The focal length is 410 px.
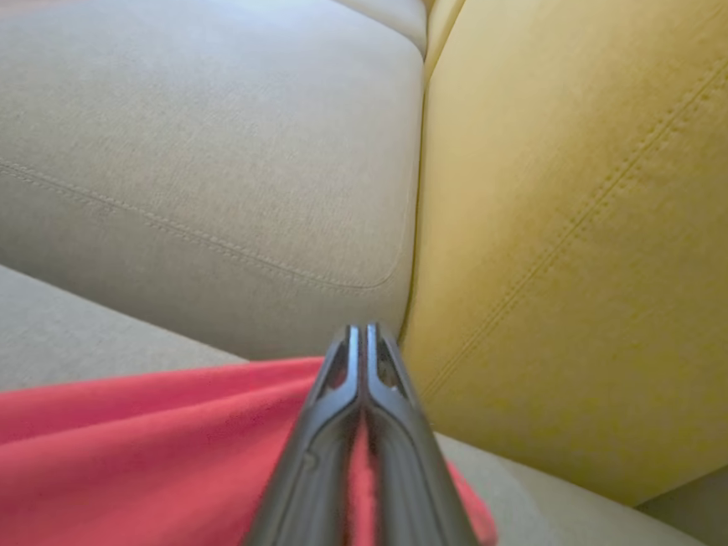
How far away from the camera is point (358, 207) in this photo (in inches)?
17.15

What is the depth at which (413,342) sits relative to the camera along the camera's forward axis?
397 millimetres

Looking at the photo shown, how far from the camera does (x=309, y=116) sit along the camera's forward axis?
0.518 metres

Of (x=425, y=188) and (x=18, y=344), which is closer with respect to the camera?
(x=18, y=344)

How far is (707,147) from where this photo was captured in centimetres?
21.0

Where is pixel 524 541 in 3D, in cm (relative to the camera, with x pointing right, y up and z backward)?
(8.4, -14.1, -20.5)

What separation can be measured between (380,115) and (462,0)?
78.6 centimetres

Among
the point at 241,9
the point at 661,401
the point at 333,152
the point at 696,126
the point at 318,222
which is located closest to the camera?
the point at 696,126

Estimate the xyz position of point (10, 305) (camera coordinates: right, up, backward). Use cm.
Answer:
(-18.3, -1.6, -20.5)

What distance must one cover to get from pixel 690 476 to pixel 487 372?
0.238 metres

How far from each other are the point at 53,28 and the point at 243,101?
221 mm

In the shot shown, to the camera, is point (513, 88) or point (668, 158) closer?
point (668, 158)

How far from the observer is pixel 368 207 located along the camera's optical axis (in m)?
0.446

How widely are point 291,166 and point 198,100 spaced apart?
12.3 centimetres

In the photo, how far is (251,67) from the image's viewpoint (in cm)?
55.9

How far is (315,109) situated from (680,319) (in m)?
0.452

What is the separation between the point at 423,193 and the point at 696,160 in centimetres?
36.5

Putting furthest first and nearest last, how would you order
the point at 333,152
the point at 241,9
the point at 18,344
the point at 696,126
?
the point at 241,9, the point at 333,152, the point at 696,126, the point at 18,344

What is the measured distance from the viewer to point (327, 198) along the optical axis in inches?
16.41

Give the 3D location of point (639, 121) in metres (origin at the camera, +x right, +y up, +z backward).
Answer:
(0.147, 0.081, -0.226)

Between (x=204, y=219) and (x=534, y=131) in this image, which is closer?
(x=534, y=131)

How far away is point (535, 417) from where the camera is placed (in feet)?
1.105

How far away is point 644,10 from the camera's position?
248 mm
